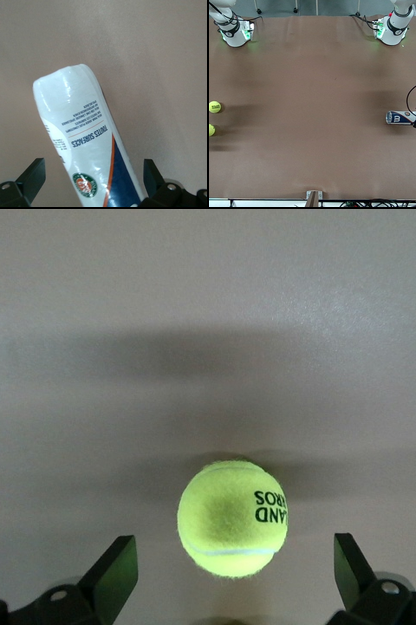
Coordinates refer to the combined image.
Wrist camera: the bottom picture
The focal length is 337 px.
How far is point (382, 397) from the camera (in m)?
0.227
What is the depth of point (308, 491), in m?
0.243
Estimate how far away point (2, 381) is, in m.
0.225
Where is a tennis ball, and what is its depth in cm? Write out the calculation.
Location: (233, 518)
Opposite edges: (232, 460), (232, 577)
Apparent size = 577 - 460 = 117 px
True size ~ 6.8 cm
Distance = focal length * true size / apparent size = 337 * 6.8 / 117 = 19.6 cm
